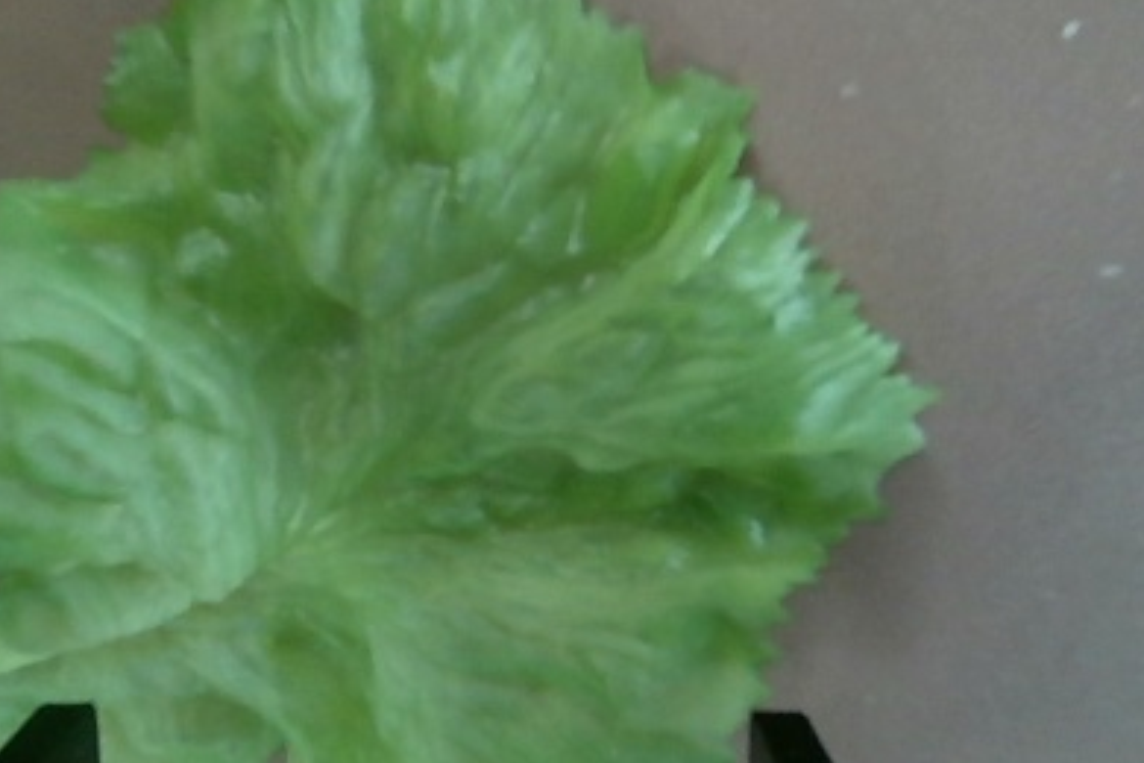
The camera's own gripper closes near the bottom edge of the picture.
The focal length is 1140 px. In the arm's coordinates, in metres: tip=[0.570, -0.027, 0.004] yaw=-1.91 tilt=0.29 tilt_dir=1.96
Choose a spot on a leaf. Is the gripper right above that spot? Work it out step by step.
Leaf: at (406, 429)
Spot straight below the gripper: (434, 738)
Gap right in the picture ≈ -0.001 m
Gap up in the picture ≈ 0.048 m
Picture right, in the arm's axes = (cos(yaw), sin(yaw)) = (cos(-1.91), sin(-1.91)) = (-0.333, -0.943)
Picture up, in the arm's axes = (-sin(yaw), cos(yaw)) = (0.943, -0.333)
Move = gap right * picture right + gap up * picture up = -0.001 * (-0.333, -0.943) + 0.048 * (0.943, -0.333) = (0.046, -0.015) m
Goal = tip + move = (0.570, -0.027) + (0.046, -0.015) = (0.616, -0.042) m
Distance to move = sqrt(0.046^2 + (-0.015)^2) = 0.048 m
Lined up (within 0.02 m)? 0.048 >= 0.02, so no
